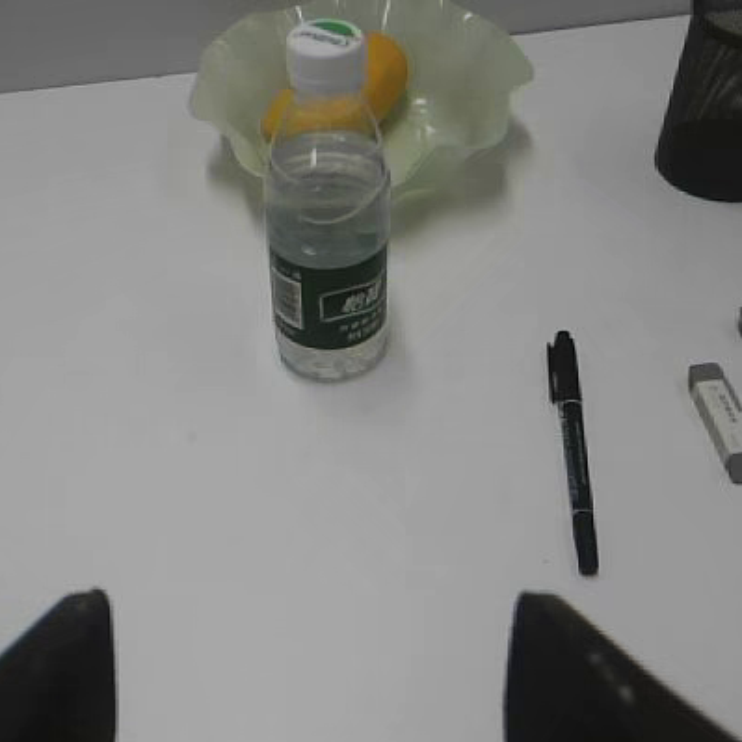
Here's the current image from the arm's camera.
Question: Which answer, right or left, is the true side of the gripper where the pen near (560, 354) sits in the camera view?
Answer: Right.

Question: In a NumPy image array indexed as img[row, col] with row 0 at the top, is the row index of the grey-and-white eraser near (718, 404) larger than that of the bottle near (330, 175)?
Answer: Yes.

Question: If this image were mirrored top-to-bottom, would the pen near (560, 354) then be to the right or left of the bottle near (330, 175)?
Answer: Right.

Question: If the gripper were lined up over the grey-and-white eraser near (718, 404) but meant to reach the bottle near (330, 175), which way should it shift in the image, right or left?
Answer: Left.

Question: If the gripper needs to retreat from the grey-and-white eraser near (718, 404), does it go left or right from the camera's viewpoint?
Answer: Left.

